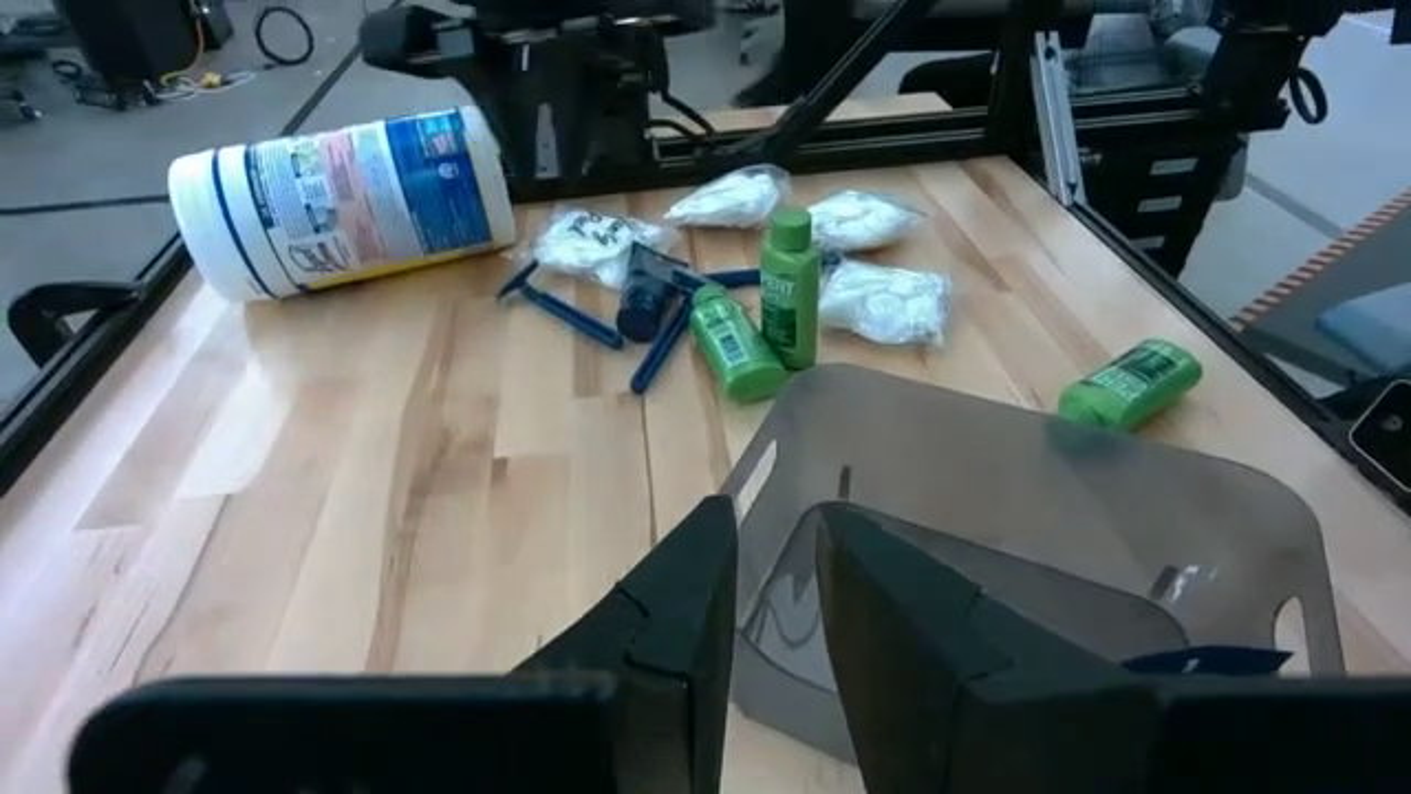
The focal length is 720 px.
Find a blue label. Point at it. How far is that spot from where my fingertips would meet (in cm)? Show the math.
Where the fingertips would meet: at (778, 528), depth: about 11.0 cm
Blue label: at (437, 186), depth: about 50.0 cm
Forward = object depth - fingertip depth = 50.0 - 11.0 = 39.0 cm
Right of the fingertips: about -20.3 cm
Down from the fingertips: about -17.2 cm
Straight-line distance = sqrt(forward^2 + right^2 + down^2) = sqrt(39.0^2 + (-20.3)^2 + (-17.2)^2) = 47.2 cm
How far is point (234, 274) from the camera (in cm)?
48.4
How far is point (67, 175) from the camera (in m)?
2.789
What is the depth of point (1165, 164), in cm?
68.8
